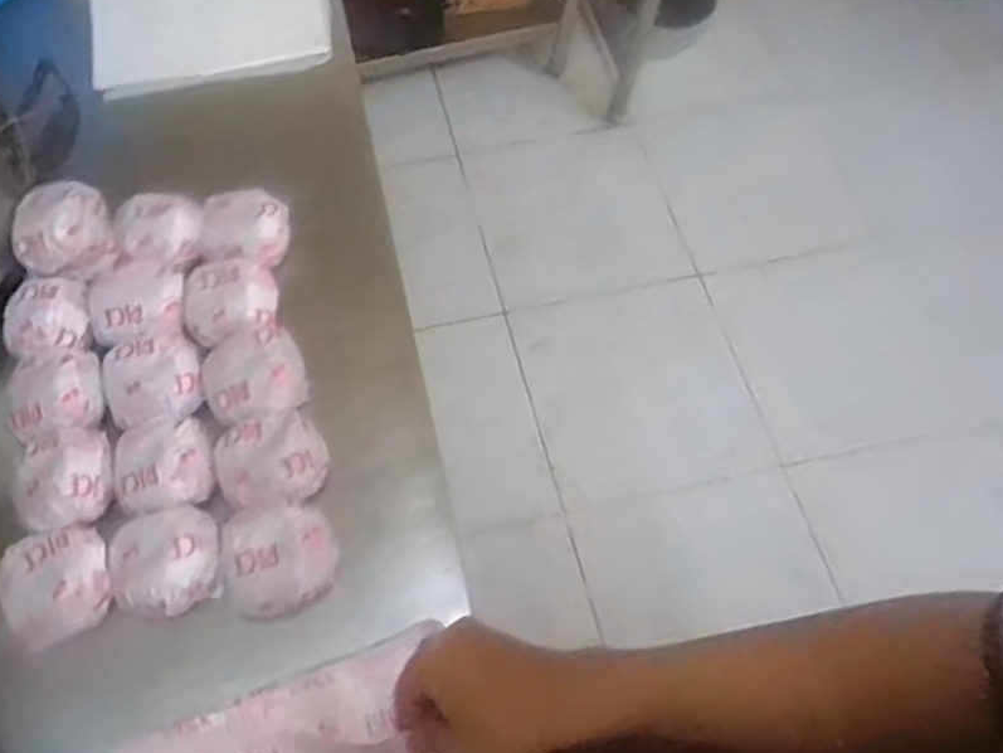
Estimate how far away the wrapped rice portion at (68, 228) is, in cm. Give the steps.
Edges: (11, 228), (112, 228)
True span ≈ 8.7 cm
Apparent span = 112 − 11 = 101 px
Focal length ≈ 860 px
Distance = focal length × true span ÷ apparent span = 860 × 8.7 ÷ 101 = 74.1 cm
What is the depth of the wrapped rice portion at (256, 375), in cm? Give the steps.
Edges: (202, 389), (304, 363)
True span ≈ 8.5 cm
Apparent span = √((304 − 202)² + (389 − 363)²) = 105 px
Distance = focal length × true span ÷ apparent span = 860 × 8.5 ÷ 105 = 69.6 cm
